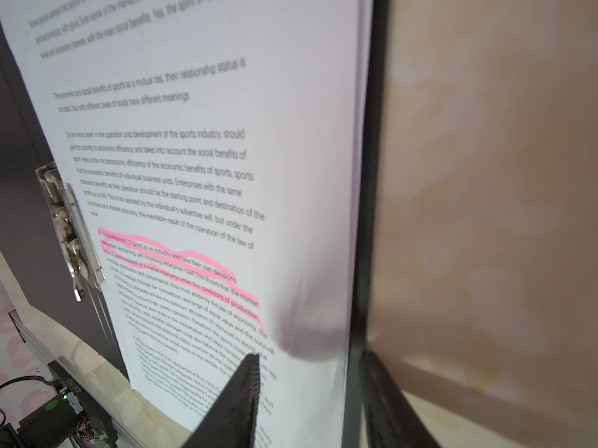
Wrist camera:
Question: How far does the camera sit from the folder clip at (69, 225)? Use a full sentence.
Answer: The distance between the lens and the folder clip at (69, 225) is 7.4 inches.

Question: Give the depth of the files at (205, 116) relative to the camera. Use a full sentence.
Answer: The camera is separated from the files at (205, 116) by 3.5 inches.

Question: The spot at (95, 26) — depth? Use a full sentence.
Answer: Seen from the camera, the spot at (95, 26) lies at a depth of 4.1 inches.

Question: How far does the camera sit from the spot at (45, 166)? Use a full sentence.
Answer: In camera coordinates, the spot at (45, 166) has a depth of 7.0 inches.

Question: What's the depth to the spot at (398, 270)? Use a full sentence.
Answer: From where the picture was taken, the spot at (398, 270) is about 3.0 inches away.

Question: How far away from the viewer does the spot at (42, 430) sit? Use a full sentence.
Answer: Relative to the camera, the spot at (42, 430) sits at a depth of 15.0 inches.

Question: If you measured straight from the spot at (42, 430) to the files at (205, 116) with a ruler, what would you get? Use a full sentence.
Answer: The real-world distance between the spot at (42, 430) and the files at (205, 116) is approximately 21.6 inches.

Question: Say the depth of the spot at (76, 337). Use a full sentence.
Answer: The scene depth at the spot at (76, 337) is 12.9 inches.

